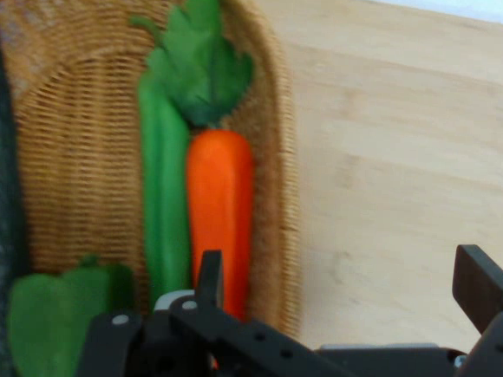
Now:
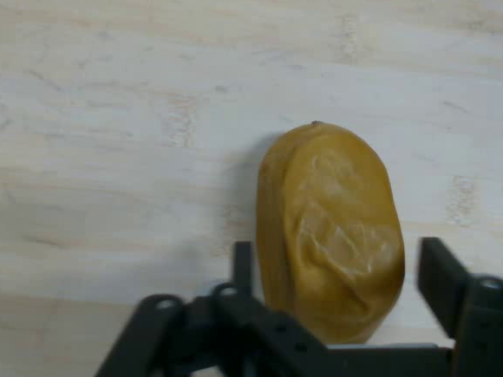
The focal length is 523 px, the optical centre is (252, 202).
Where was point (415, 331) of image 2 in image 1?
out of view
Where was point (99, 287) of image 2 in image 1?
out of view
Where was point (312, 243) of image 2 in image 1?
out of view
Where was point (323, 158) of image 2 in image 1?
out of view
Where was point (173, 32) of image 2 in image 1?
out of view
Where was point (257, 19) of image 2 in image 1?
out of view
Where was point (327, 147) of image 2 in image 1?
out of view
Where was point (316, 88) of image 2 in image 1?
out of view
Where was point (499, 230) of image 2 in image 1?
out of view
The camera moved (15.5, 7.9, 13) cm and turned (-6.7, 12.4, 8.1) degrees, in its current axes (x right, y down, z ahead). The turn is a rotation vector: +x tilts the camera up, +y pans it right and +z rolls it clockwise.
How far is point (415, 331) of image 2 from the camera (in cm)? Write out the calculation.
In image 1: out of view, so can't triangulate
Depth ≈ 24.6 cm
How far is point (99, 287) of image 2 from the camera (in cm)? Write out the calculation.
In image 1: out of view, so can't triangulate
Depth ≈ 23.3 cm
